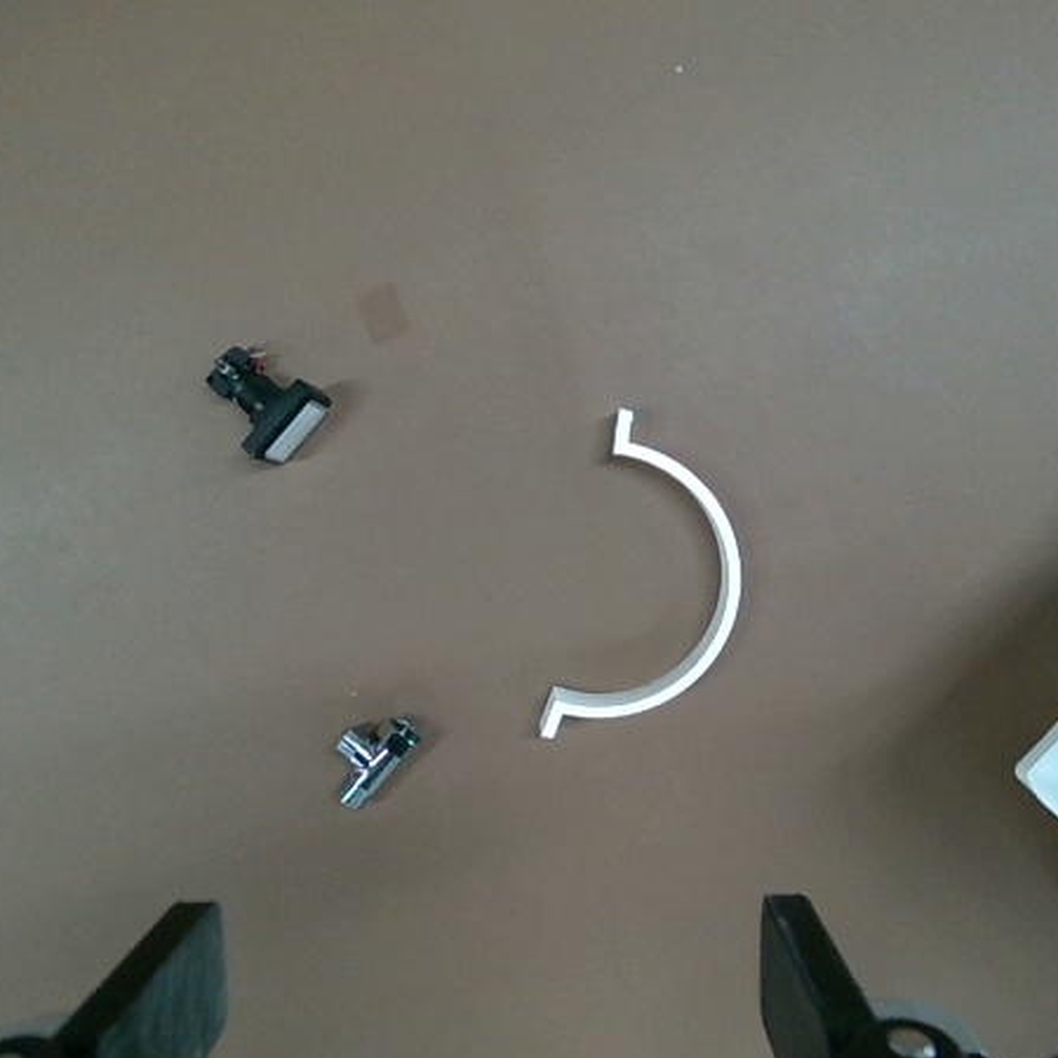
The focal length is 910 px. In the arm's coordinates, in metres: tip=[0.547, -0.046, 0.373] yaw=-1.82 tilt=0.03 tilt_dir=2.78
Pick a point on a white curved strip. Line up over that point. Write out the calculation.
White curved strip: at (565, 704)
Going straight down, the gripper lands at: (540, 603)
Error right in the picture ~ 0.013 m
Error up in the picture ~ -0.055 m
Picture right, in the arm's axes = (cos(yaw), sin(yaw)) = (cos(-1.82), sin(-1.82)) = (-0.247, -0.969)
Picture up, in the arm's axes = (-sin(yaw), cos(yaw)) = (0.969, -0.247)
Move = error right * picture right + error up * picture up = 0.013 * (-0.247, -0.969) + (-0.055) * (0.969, -0.247) = (-0.057, 0.001) m
Goal = tip + move = (0.547, -0.046) + (-0.057, 0.001) = (0.490, -0.045) m
Distance to move = sqrt((-0.057)**2 + 0.001**2) = 0.057 m
Already lined up (within 0.02 m)? 0.057 >= 0.02, so no
